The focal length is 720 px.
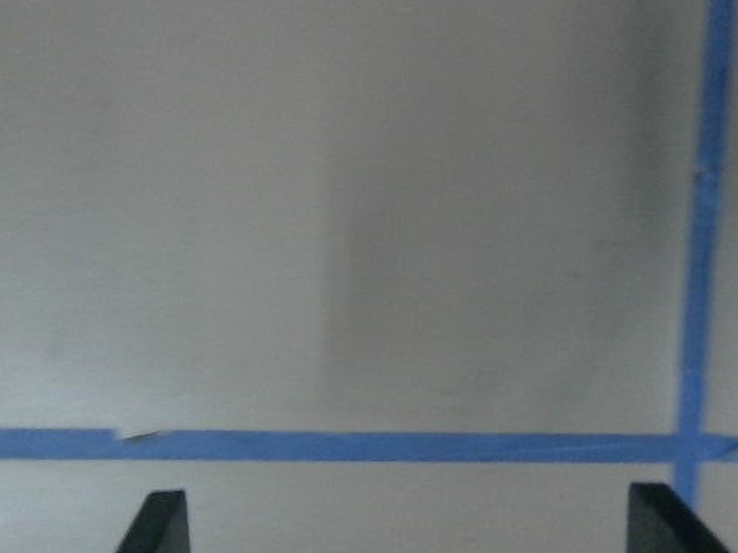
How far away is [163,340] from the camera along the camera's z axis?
237 mm

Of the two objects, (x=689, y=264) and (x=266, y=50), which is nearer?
(x=266, y=50)

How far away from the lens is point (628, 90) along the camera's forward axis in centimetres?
24.4

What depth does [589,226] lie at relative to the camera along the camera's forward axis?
0.25 m

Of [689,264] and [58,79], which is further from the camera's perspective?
[689,264]

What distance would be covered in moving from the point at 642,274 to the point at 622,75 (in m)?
0.07

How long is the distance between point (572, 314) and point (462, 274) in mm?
41

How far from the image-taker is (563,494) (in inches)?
10.09

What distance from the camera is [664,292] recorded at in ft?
0.83

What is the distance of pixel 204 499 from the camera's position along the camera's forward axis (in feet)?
0.80

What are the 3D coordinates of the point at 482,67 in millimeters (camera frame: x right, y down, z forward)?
(38, -69, 238)

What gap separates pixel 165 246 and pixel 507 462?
137 millimetres

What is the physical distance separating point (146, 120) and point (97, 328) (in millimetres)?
70

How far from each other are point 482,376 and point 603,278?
0.05 meters

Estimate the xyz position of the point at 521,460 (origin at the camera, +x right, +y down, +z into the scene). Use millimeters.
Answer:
(52, 63, 253)

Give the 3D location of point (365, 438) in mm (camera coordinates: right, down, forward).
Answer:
(-1, 55, 247)

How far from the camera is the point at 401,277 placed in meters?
0.24

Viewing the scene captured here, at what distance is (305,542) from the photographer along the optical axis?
0.25 metres

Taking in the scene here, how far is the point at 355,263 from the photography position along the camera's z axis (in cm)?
24.1

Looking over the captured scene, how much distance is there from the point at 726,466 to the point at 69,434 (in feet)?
0.74
